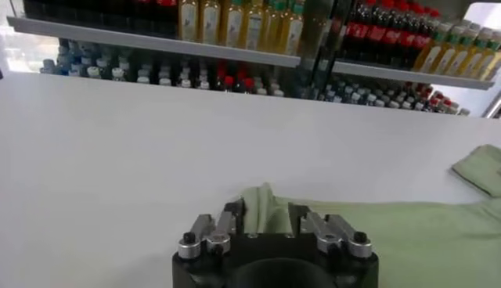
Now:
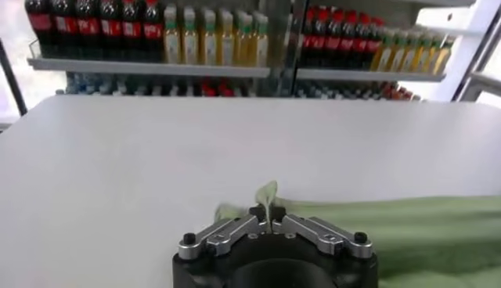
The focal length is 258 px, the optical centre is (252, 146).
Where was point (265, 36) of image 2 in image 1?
[300, 17]
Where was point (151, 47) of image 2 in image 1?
[162, 17]
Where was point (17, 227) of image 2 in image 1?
out of view
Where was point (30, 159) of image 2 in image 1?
out of view
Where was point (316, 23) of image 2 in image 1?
[360, 8]
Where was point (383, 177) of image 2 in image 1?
out of view
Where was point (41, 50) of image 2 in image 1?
[24, 8]
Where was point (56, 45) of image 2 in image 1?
[44, 4]
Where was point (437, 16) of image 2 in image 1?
out of view
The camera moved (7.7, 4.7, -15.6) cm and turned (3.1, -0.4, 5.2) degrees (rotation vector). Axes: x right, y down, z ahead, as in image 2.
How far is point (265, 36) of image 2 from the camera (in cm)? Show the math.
Same point in image 1: (300, 17)
Lens distortion: small
Corrected for the turn = (300, 17) rotated by (-3.1, 0.4, -5.2) degrees = (290, 30)
Shift in x = 290 − 265 = 25 px
Pixels from centre = 290 − 252 = 38 px
Depth = (focal length × move right − pixels from centre × move ahead) / shift = (258 × 7.7 − 38 × (-15.6)) / 25 = (1986.6 − (-592.8)) / 25 = 2579.4 / 25 = 103.2 cm
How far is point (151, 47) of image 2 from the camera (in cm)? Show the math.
Same point in image 1: (162, 17)
Lens distortion: small
Corrected for the turn = (162, 17) rotated by (-3.1, 0.4, -5.2) degrees = (156, 43)
Shift in x = 156 − 151 = 5 px, too small to triangulate
Depth by eye ≈ 95.7 cm
